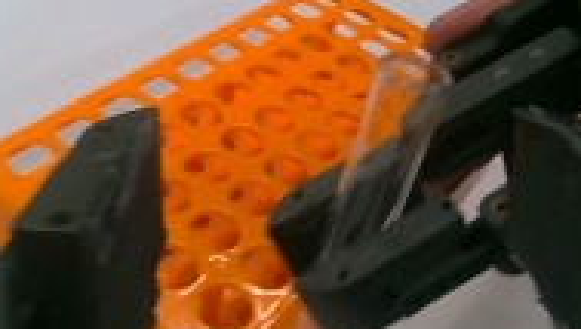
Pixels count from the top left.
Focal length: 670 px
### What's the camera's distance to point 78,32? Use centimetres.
Roughly 38.3 cm

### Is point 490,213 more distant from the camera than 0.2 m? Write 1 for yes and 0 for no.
0

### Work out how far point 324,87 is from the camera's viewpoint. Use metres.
Roughly 0.311 m

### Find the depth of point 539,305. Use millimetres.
Roughly 307 mm

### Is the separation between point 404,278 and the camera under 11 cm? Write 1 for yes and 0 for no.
0

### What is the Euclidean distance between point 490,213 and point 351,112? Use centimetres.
Roughly 16.2 cm

